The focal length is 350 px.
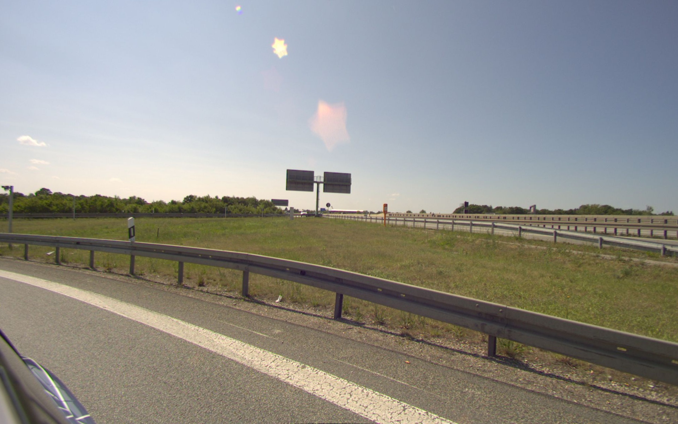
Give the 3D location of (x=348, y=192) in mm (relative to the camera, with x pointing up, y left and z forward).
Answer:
(3805, -3228, 75887)

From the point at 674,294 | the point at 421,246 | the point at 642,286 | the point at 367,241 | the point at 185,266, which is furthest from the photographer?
the point at 367,241

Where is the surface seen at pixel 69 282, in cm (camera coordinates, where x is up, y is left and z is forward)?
(-144, 548, 729)

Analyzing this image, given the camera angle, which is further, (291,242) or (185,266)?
(291,242)

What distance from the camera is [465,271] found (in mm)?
7887

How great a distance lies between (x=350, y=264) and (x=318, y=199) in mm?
64102

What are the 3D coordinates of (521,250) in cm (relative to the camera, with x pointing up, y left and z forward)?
(-134, -659, 1237)

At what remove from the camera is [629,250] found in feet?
37.5

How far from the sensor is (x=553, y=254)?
11198mm

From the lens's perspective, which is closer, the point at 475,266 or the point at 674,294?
the point at 674,294

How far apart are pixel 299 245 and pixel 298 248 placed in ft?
3.33

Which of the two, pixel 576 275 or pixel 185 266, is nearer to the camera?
pixel 576 275

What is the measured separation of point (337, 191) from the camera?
75296mm

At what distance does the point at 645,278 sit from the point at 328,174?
223ft

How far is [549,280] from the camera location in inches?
274

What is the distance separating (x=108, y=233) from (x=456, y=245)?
21291mm

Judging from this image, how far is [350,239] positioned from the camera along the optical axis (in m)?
17.7

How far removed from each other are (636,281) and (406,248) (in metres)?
6.99

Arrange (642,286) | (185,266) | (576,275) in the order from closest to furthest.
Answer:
(642,286), (576,275), (185,266)

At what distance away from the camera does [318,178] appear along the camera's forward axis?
7254cm

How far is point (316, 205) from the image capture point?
2881 inches

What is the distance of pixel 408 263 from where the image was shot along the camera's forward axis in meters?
9.17

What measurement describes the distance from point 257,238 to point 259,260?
7723 millimetres
